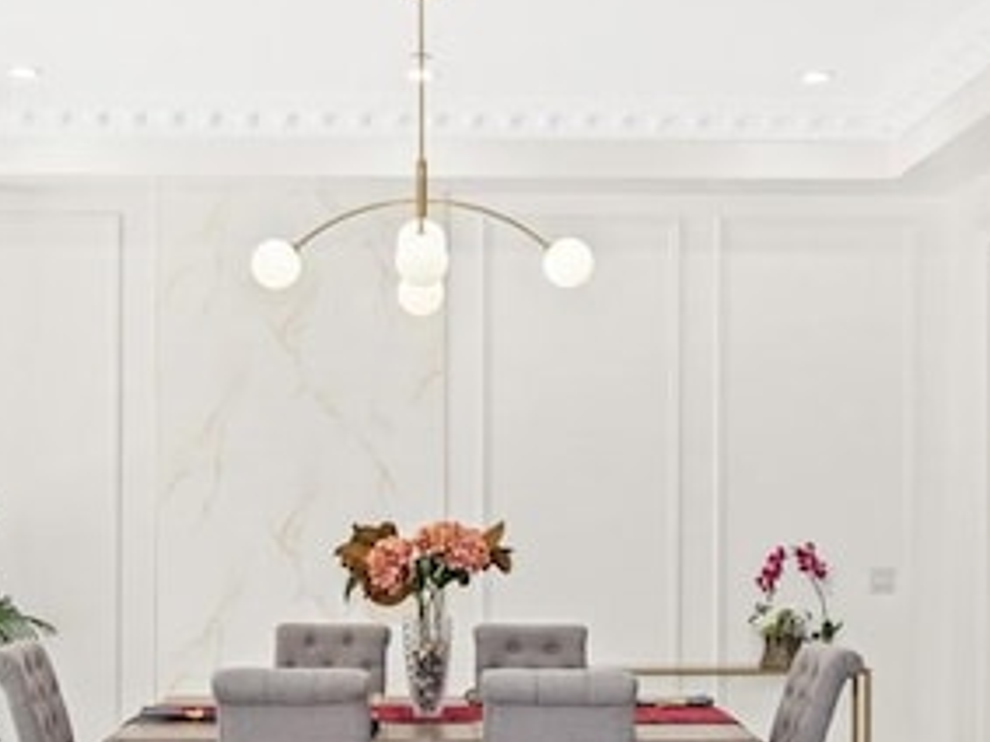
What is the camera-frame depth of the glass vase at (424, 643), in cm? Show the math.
Edge pixels: (427, 588), (427, 713)
True size across the line of sight ~ 36.6 cm
Size in the image = 713 - 588 = 125 px
Focal length ~ 1660 px
Depth = focal length * true size / size in the image = 1660 * 36.6 / 125 = 486.0 cm
